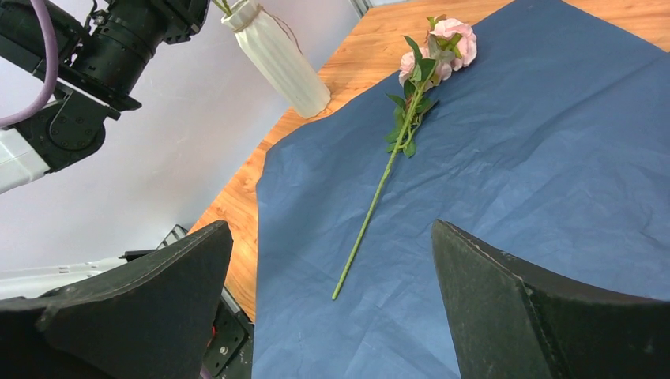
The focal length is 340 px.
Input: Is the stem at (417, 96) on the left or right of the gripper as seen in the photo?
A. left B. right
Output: B. right
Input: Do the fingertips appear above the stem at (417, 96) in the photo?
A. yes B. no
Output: B. no
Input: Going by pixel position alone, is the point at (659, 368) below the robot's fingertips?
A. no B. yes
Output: B. yes
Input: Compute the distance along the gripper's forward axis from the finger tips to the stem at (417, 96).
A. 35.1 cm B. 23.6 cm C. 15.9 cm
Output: A. 35.1 cm
